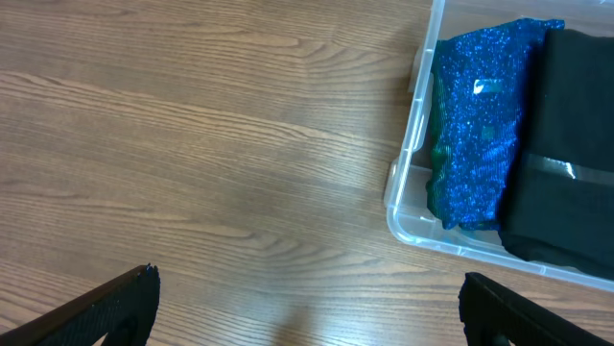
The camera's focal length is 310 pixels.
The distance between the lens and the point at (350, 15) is 45 cm.
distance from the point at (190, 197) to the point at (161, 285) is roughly 14 cm
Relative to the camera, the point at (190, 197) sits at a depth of 45 cm.
